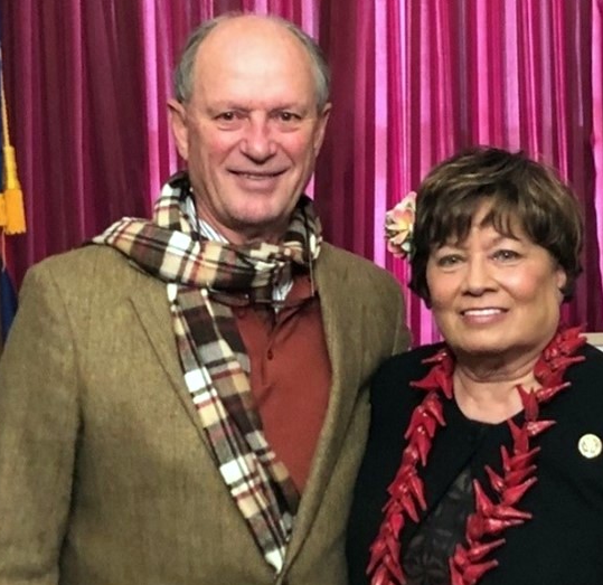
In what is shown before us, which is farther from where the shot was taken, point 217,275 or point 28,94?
point 28,94

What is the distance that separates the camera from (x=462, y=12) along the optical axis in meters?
2.65

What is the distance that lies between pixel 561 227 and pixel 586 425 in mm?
296

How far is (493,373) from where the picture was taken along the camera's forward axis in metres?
1.68

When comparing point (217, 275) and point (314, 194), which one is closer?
point (217, 275)

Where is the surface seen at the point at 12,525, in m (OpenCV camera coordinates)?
(-0.40, 0.33, 1.56)

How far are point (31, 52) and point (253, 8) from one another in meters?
0.54

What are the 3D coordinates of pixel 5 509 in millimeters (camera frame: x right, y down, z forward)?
(-414, 303, 1560)

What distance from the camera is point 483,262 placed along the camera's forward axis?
1.62 metres

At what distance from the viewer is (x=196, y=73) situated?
1.77m

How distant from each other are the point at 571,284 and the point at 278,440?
1.69ft

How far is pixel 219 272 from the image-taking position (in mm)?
1672

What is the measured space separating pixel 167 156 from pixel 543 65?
94 cm

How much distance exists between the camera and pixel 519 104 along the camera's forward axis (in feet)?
8.67

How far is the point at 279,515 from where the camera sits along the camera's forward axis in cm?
160

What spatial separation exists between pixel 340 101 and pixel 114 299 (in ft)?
3.81

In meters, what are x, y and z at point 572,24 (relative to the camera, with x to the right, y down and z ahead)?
(0.66, -0.65, 2.63)

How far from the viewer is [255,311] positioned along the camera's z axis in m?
1.74

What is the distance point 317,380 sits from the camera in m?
1.73

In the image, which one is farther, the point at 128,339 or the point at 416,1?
the point at 416,1

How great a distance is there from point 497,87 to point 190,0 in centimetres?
77
